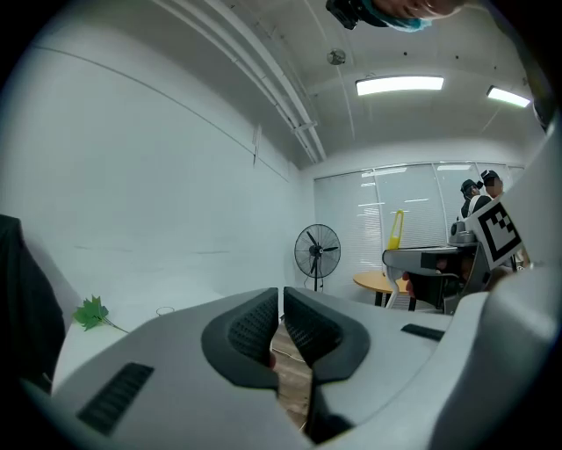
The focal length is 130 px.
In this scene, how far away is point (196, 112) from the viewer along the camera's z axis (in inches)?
33.52

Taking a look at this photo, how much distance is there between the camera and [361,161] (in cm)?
224.8

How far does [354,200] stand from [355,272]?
4.240ft

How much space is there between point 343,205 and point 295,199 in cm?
91.5

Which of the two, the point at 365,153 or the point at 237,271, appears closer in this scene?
the point at 237,271

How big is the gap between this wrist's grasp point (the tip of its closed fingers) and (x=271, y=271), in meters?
1.63

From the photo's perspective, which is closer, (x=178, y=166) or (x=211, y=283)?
(x=178, y=166)

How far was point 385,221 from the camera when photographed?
6.391ft

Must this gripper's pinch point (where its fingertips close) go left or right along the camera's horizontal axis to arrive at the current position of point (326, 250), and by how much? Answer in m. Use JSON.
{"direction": "right", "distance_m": 0.700}

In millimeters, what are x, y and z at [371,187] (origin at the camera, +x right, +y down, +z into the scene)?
(1641, -662, 2127)

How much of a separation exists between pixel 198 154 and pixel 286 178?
5.103ft

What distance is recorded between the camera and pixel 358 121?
91.74 inches

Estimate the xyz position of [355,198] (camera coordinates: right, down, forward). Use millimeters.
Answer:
(1357, -470, 2244)

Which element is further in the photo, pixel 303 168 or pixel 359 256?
pixel 303 168

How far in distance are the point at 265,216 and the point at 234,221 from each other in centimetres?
50.1

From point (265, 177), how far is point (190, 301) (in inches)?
61.66

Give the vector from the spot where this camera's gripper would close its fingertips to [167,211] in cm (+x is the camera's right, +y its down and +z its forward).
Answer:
(-75.4, -13.4, 59.9)

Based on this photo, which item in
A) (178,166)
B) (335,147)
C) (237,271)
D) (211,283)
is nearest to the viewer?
(178,166)

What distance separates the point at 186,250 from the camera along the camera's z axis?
803mm

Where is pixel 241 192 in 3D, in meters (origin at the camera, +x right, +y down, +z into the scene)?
(-0.415, -0.315, 1.308)

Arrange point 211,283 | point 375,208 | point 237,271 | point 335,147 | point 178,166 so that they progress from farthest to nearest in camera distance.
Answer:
point 335,147 > point 375,208 > point 237,271 > point 211,283 > point 178,166

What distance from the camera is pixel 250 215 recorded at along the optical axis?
55.35 inches

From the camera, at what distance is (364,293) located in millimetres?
1902

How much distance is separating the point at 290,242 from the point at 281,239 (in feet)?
0.92

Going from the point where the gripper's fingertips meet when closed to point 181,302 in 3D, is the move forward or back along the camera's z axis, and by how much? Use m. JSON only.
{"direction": "forward", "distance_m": 0.586}

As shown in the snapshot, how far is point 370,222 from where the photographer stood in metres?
2.07

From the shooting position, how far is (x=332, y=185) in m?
2.47
